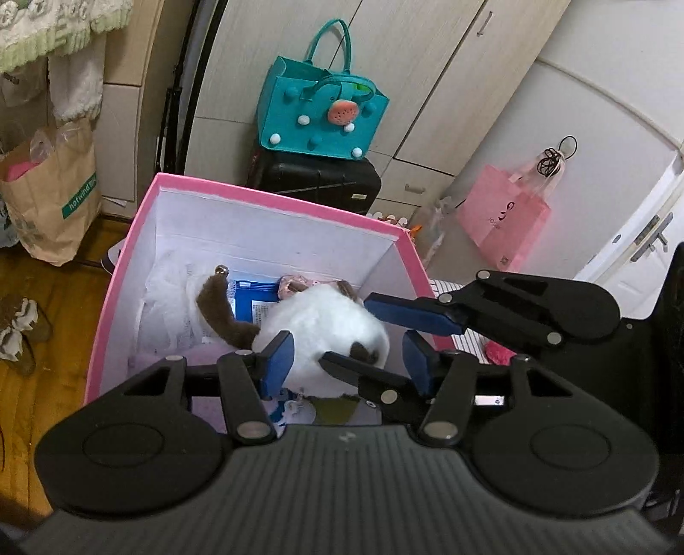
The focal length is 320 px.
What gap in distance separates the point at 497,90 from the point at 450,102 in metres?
0.213

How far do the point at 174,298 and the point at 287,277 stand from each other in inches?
4.03

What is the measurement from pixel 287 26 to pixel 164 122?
57.6cm

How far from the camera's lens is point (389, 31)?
2.359ft

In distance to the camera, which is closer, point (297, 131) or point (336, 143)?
point (297, 131)

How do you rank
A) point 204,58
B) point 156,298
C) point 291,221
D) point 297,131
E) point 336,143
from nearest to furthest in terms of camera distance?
point 156,298 < point 291,221 < point 204,58 < point 297,131 < point 336,143

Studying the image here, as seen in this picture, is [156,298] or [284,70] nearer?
[156,298]

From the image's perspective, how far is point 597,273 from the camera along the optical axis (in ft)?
2.550

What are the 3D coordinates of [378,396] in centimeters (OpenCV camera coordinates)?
(1.4, 5.8, 12.8)

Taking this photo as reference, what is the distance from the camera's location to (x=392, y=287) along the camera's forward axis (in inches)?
10.51

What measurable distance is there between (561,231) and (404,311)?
93.0 cm

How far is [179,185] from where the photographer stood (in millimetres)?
197

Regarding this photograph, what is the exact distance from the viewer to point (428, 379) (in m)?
0.106

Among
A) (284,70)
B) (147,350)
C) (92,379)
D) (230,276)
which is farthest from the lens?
(284,70)

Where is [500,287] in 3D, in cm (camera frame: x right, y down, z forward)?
(8.2, 1.3, 15.4)

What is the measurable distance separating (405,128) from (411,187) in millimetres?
289

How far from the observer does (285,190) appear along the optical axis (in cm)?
78.3

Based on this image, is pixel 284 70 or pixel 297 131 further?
pixel 297 131

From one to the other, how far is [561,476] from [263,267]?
0.259 metres

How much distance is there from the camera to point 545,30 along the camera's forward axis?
756 millimetres

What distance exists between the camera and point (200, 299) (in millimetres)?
186

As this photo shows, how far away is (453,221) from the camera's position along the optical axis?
122.8 cm

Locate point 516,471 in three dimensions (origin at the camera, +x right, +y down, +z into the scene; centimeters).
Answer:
(3.2, 3.9, 4.3)
